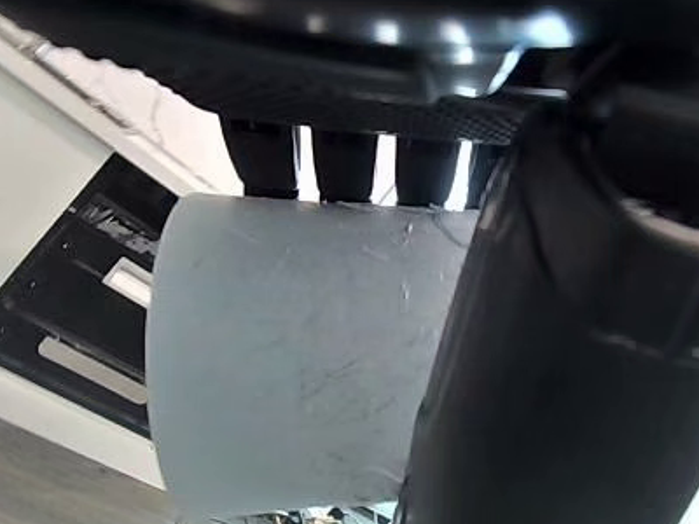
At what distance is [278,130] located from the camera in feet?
0.348

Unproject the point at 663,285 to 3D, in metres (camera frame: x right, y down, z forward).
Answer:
(0.031, 0.002, 0.048)

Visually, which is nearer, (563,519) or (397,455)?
(563,519)

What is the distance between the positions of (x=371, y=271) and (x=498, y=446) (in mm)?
44

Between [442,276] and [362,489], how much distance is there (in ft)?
0.133

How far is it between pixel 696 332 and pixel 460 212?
0.064m

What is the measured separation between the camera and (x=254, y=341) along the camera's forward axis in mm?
95

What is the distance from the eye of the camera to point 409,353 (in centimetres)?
9.1

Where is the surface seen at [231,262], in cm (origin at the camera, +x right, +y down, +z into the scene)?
(-2.1, 0.0, 10.0)

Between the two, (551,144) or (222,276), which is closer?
(551,144)

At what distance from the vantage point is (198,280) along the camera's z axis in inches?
3.90

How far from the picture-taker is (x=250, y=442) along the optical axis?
0.094 meters

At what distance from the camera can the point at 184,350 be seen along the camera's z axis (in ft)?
0.310

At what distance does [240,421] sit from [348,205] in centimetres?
4.7

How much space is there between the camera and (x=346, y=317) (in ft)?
0.311

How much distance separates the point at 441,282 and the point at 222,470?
50mm

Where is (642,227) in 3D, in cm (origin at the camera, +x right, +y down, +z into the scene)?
(2.8, -0.3, 4.7)

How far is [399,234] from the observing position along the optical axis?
102 mm

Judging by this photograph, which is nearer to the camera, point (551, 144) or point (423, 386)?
point (551, 144)

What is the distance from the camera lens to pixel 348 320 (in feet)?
0.310
